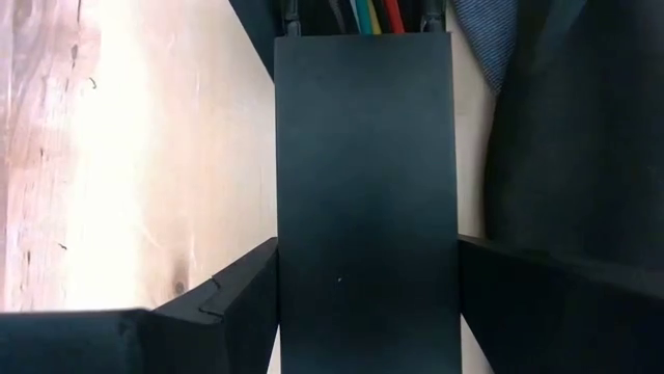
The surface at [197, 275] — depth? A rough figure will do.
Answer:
approximately 15 cm
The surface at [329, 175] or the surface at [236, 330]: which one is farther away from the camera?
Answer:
the surface at [329, 175]
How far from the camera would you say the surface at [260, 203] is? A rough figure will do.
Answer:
approximately 15 cm
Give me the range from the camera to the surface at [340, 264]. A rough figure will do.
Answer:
approximately 9 cm
